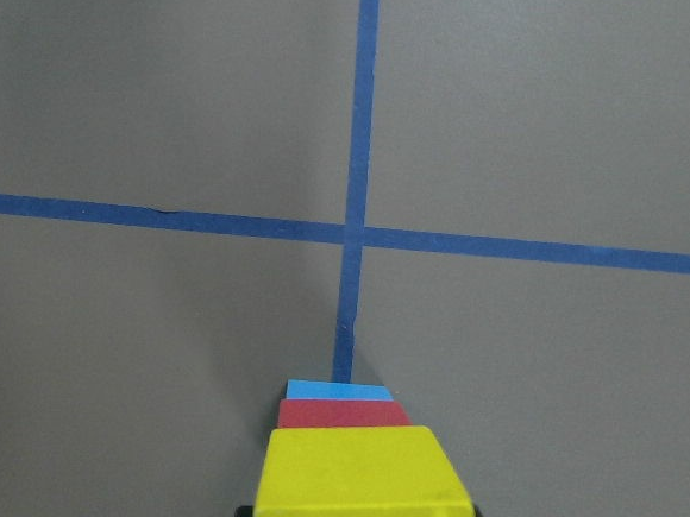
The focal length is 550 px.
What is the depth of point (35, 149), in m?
0.280
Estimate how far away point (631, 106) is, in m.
0.287
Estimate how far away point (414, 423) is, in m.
0.283
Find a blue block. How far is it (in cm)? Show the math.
Pixel: (300, 389)
Edge pixels: (287, 389), (388, 391)
Size in the image = √((388 - 287)² + (391 - 389)²) = 101 px
True size ≈ 5.0 cm
Depth = focal length · true size / size in the image = 550 · 5.0 / 101 = 27.2 cm
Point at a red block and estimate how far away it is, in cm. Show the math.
Pixel: (298, 413)
Edge pixels: (280, 413), (405, 413)
Size in the image = 405 - 280 = 125 px
True size ≈ 5.2 cm
Depth = focal length · true size / size in the image = 550 · 5.2 / 125 = 22.9 cm
